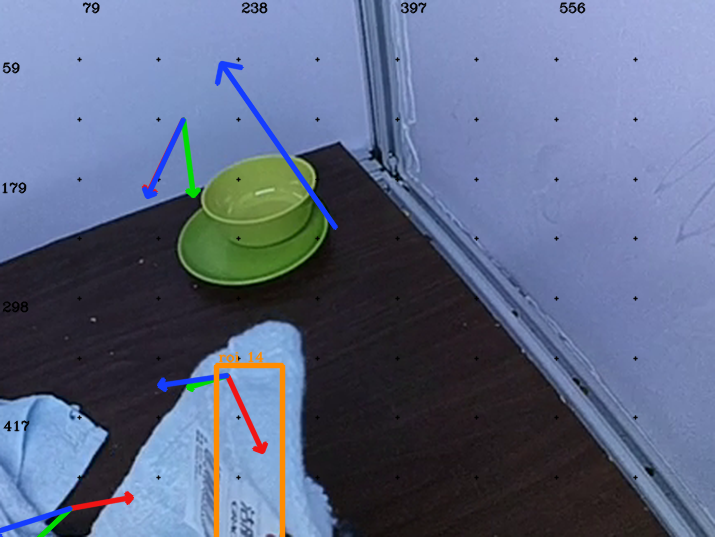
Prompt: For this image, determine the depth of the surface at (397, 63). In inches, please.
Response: 23.4

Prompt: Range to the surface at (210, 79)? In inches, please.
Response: 22.4

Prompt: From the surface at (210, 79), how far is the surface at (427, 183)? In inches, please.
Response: 11.0

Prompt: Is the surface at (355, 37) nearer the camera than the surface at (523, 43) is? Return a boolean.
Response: false

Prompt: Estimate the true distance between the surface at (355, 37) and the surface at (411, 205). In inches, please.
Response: 8.1

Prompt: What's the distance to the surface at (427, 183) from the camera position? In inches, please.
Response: 26.0

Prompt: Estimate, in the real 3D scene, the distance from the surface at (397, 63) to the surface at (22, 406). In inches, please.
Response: 20.0

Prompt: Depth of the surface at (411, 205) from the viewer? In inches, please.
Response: 24.4

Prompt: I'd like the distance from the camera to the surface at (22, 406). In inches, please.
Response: 15.1

